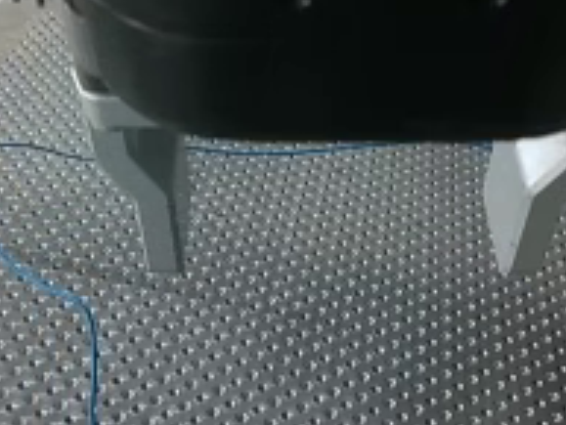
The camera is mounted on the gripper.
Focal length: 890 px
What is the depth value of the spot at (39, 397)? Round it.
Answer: Around 0.60 m
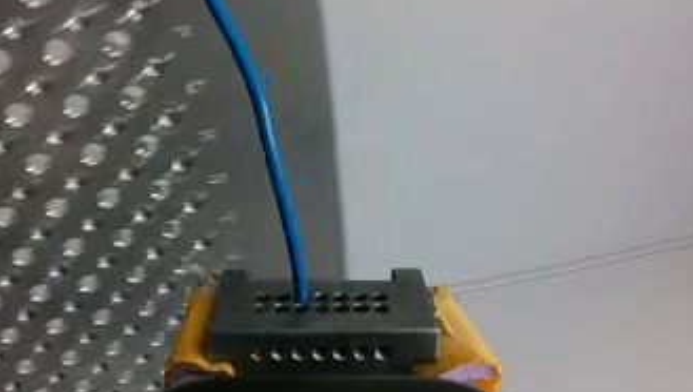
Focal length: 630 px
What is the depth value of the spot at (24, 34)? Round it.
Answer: Around 0.21 m
